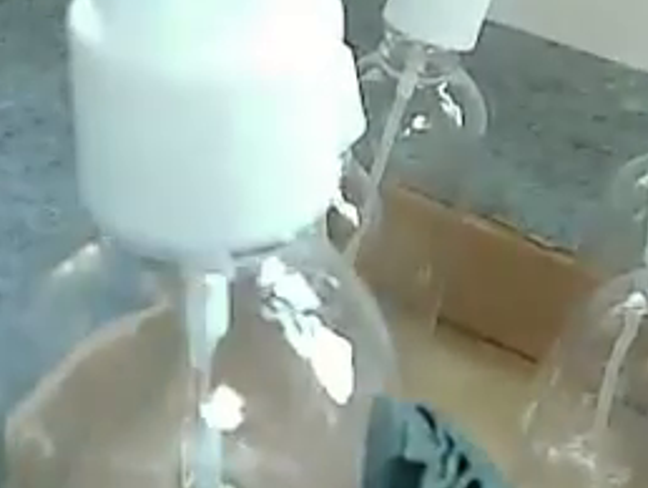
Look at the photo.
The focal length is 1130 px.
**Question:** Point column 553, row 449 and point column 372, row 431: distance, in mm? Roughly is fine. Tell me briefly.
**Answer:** About 159 millimeters, straight-line.

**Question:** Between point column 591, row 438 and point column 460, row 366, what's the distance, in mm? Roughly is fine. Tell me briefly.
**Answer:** Around 89 millimeters.

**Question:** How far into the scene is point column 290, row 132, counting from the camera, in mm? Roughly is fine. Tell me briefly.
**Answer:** Point column 290, row 132 sits about 86 millimeters away.

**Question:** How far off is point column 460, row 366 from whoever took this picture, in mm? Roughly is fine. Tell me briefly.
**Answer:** I'd say 341 millimeters.

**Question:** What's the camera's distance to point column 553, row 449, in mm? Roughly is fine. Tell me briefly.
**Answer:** Approximately 267 millimeters.

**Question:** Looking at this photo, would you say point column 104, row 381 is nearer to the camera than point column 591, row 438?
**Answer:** Yes

